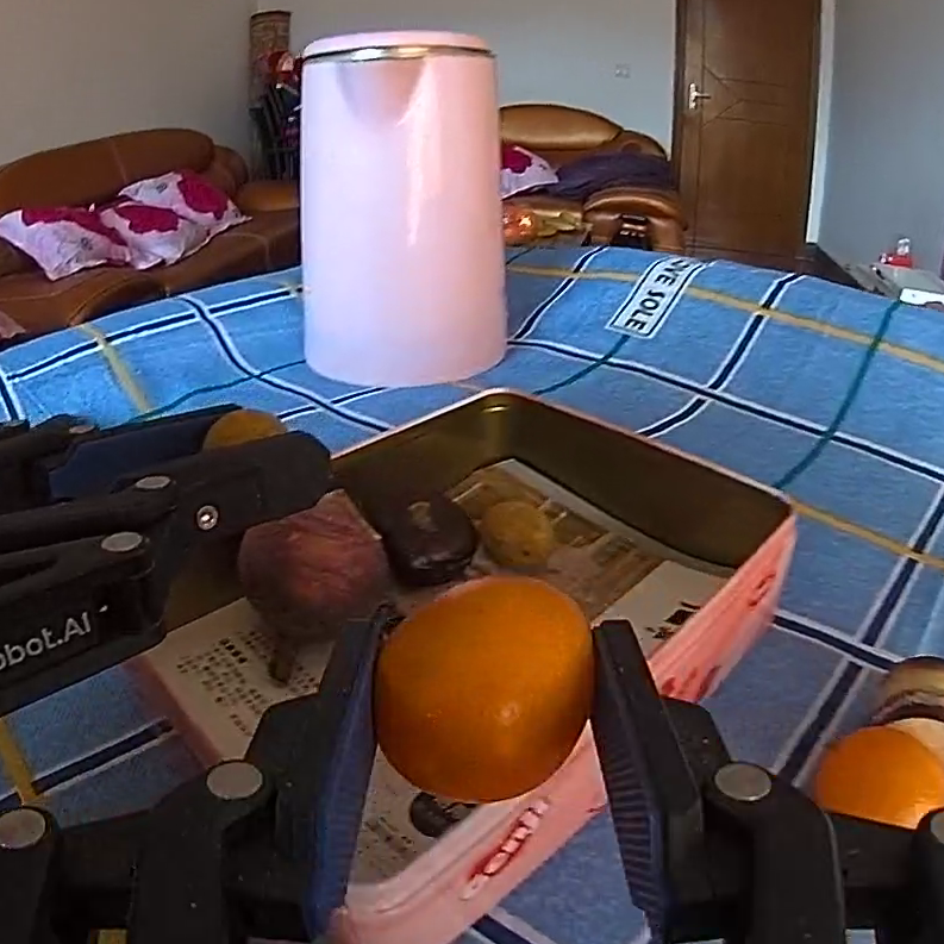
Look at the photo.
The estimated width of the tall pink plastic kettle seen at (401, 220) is 0.124m.
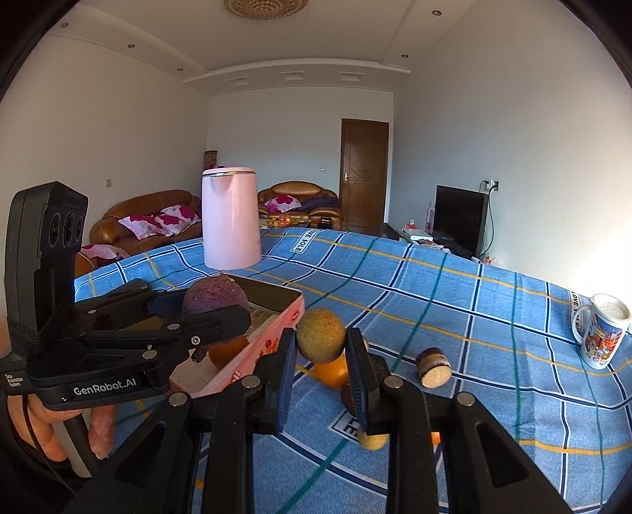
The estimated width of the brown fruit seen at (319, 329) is 0.022m.
